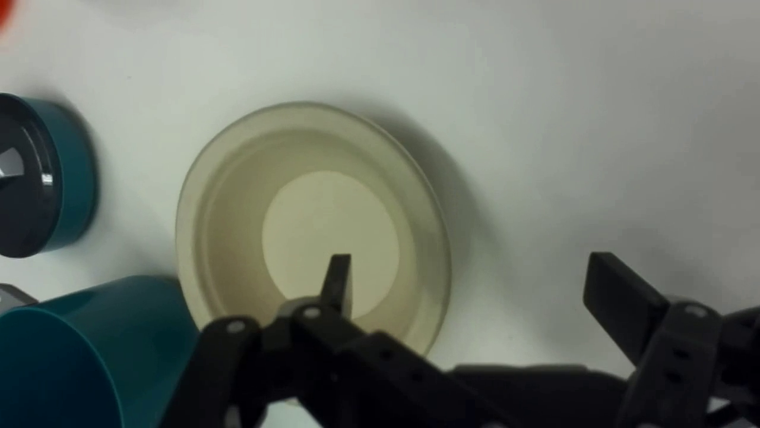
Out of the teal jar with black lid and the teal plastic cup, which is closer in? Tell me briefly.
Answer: The teal plastic cup, it seems.
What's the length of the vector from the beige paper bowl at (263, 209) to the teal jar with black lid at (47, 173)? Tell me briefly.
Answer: Roughly 0.152m.
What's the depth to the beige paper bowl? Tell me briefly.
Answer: Close to 0.261m.
